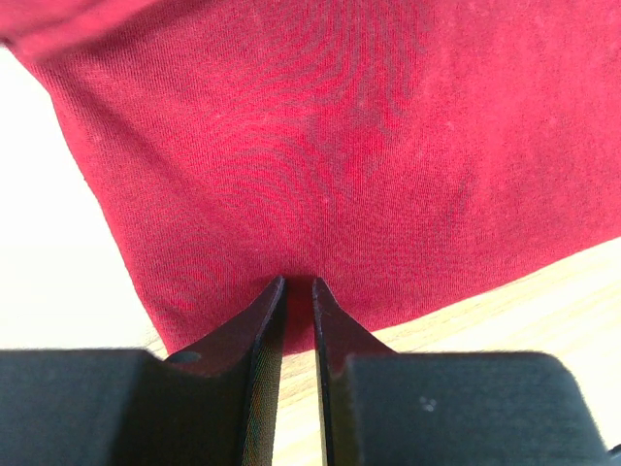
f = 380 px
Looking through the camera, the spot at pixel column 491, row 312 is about 18.9 cm away.
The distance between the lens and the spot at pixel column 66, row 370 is 3.3 cm.
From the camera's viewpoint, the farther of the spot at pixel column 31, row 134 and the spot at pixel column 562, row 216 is the spot at pixel column 562, row 216.
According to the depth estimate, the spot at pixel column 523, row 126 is 15.0 cm from the camera.
